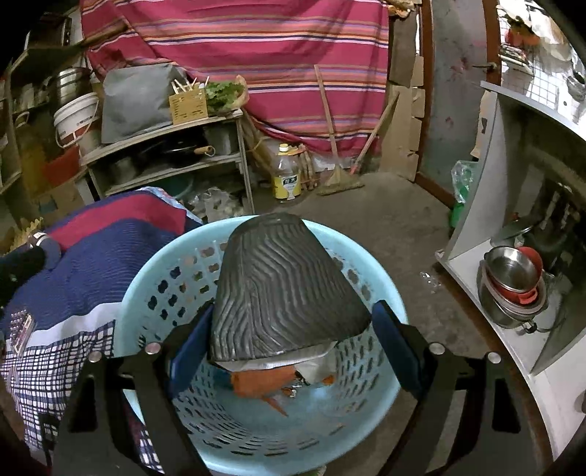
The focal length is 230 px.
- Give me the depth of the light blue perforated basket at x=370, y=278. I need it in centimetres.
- 20.5 cm
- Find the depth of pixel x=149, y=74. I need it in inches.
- 24.0 in
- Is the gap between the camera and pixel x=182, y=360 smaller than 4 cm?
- no
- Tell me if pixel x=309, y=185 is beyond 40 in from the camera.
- yes
